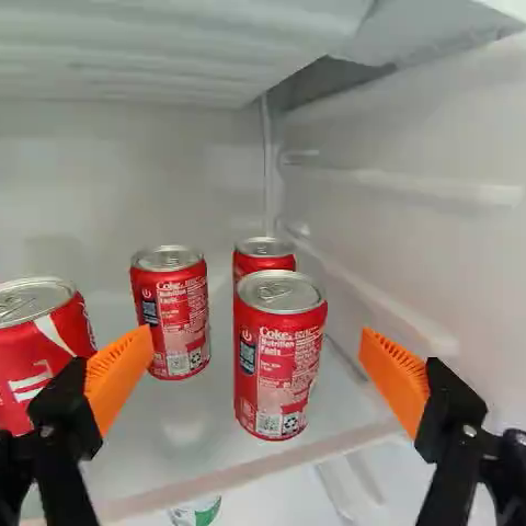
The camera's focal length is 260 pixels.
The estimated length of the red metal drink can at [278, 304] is 4.4 inches.
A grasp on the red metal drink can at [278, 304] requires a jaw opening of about 2.0 inches.
